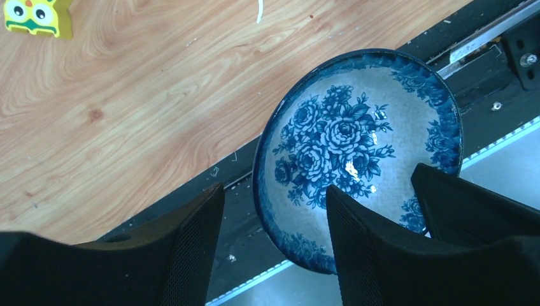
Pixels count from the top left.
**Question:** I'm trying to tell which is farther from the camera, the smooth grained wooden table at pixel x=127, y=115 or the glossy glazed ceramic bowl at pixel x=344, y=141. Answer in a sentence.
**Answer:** The smooth grained wooden table is the farther one.

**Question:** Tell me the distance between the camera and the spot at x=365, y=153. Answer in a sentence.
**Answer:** The camera is 17.6 cm from the spot at x=365, y=153.

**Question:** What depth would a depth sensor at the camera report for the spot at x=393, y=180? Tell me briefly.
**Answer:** Maybe 17.2 cm.

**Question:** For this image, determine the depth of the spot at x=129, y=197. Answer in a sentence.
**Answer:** Its depth is about 32.1 cm.

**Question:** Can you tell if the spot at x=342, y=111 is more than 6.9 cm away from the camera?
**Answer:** yep

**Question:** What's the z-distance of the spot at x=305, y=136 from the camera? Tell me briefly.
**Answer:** 16.6 cm or so.

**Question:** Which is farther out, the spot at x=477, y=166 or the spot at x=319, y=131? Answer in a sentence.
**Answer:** The spot at x=477, y=166 lies farther out.

